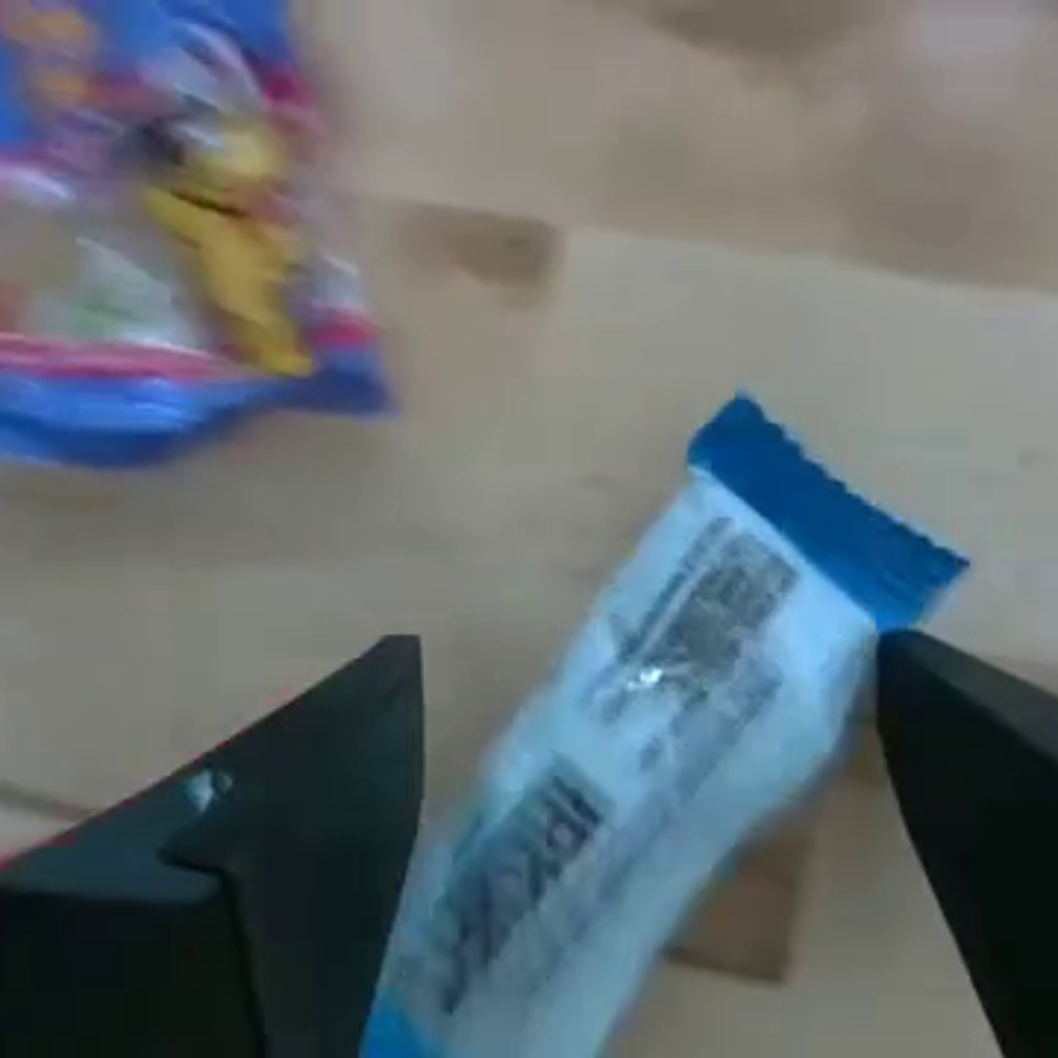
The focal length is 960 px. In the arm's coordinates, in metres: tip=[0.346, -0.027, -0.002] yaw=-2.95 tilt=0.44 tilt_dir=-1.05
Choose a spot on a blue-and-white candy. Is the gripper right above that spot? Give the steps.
Blue-and-white candy: pixel (668, 706)
Where the gripper would land: (682, 682)
Gap right in the picture ≈ -0.001 m
Gap up in the picture ≈ -0.002 m
Picture right, in the arm's axes = (cos(yaw), sin(yaw)) = (cos(-2.95), sin(-2.95)) = (-0.982, -0.190)
Picture up, in the arm's axes = (-sin(yaw), cos(yaw)) = (0.190, -0.982)
Move = gap right · picture right + gap up · picture up = -0.001 · (-0.982, -0.190) + (-0.002) · (0.190, -0.982) = (0.001, 0.002) m
Goal = tip + move = (0.346, -0.027) + (0.001, 0.002) = (0.347, -0.025) m
Length of the move = √(0.001² + 0.002²) = 0.002 m
Lined up (within 0.02 m)? 0.002 < 0.02, so yes
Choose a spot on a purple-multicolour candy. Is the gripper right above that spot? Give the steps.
Purple-multicolour candy: pixel (36, 204)
Where the gripper would land: (682, 682)
Gap right in the picture ≈ -0.082 m
Gap up in the picture ≈ 0.060 m
Picture right, in the arm's axes = (cos(yaw), sin(yaw)) = (cos(-2.95), sin(-2.95)) = (-0.982, -0.190)
Picture up, in the arm's axes = (-sin(yaw), cos(yaw)) = (0.190, -0.982)
Move = gap right · picture right + gap up · picture up = -0.082 · (-0.982, -0.190) + 0.060 · (0.190, -0.982) = (0.092, -0.043) m
Goal = tip + move = (0.346, -0.027) + (0.092, -0.043) = (0.438, -0.070) m
Length of the move = √(0.092² + (-0.043)²) = 0.102 m
Lined up (within 0.02 m)? 0.102 ≥ 0.02, so no
